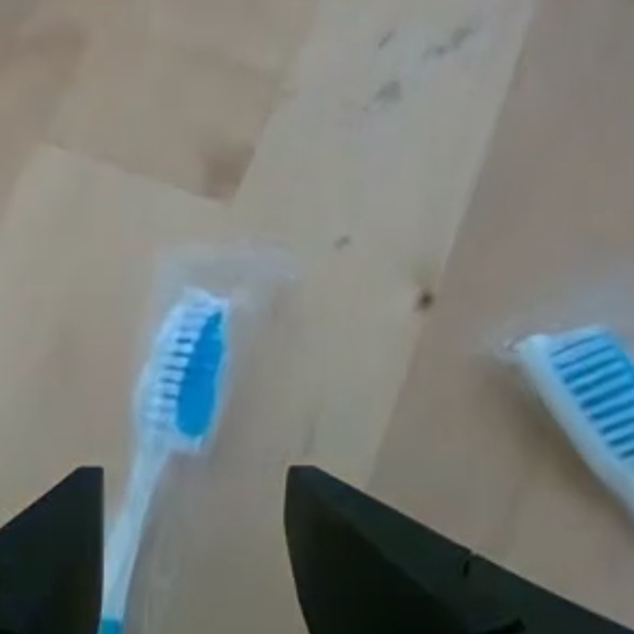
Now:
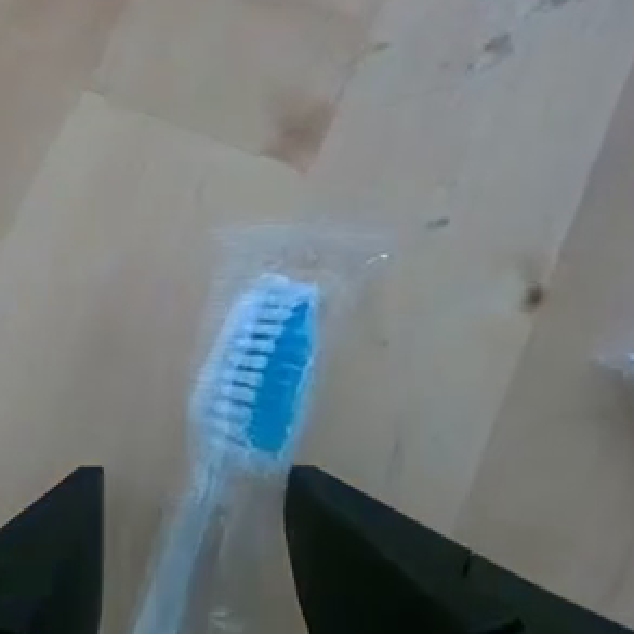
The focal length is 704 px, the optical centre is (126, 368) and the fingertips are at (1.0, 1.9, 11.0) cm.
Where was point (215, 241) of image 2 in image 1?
[154, 265]
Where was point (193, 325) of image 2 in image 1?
[135, 335]
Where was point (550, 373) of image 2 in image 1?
[439, 362]
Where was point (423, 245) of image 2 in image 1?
[330, 260]
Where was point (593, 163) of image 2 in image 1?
[472, 187]
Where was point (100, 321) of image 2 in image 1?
[58, 336]
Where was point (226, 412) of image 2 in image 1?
[158, 405]
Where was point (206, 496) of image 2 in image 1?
[146, 475]
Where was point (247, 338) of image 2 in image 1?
[174, 343]
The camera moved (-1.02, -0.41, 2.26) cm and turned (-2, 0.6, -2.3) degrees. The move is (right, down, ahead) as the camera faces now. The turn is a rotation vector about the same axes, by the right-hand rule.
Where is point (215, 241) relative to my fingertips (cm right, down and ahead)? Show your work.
Same point in image 1: (154, 265)
Lens distortion: small
With the camera's turn undone = (154, 265) rotated by (2, -0.6, 2.3) degrees = (151, 241)
Disparity in x = 151 − 215 = -64 px
Pixels from centre = 151 − 126 = 25 px
Depth = (focal length × move right − pixels from centre × move ahead) / disparity = (704 × (-1.02) − 25 × 2.26) / (-64) = (-718.08 − 56.5) / (-64) = -774.58 / (-64) = 12.1 cm
Right of the camera = (x − centre x) × depth / focal length = (215 − 126) × 12.1 / 704 = 1.5 cm
Down from the camera = (y − centre y) × depth / focal length = (241 − 368) × 12.1 / 704 = -2.2 cm
Offset = (right, down, depth) − fingertips = (1.5, -2.2, 12.1) − (1.0, 1.9, 11.0) = (0.5, -4.1, 1.1) cm
Would closing now pinch that exact spot? no
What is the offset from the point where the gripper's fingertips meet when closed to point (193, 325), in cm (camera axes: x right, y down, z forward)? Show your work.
Same point in image 1: (135, 335)
Lens distortion: small
With the camera's turn undone = (135, 335) rotated by (2, -0.6, 2.3) degrees = (129, 311)
Disparity in x = 129 − 193 = -64 px
Pixels from centre = 129 − 126 = 3 px
Depth = (focal length × move right − pixels from centre × move ahead) / disparity = (704 × (-1.02) − 3 × 2.26) / (-64) = (-718.08 − 6.78) / (-64) = -724.86 / (-64) = 11.3 cm
Right of the camera = (x − centre x) × depth / focal length = (193 − 126) × 11.3 / 704 = 1.1 cm
Down from the camera = (y − centre y) × depth / focal length = (325 − 368) × 11.3 / 704 = -0.7 cm
Offset = (right, down, depth) − fingertips = (1.1, -0.7, 11.3) − (1.0, 1.9, 11.0) = (0.1, -2.6, 0.3) cm
Would closing now pinch that exact spot? no
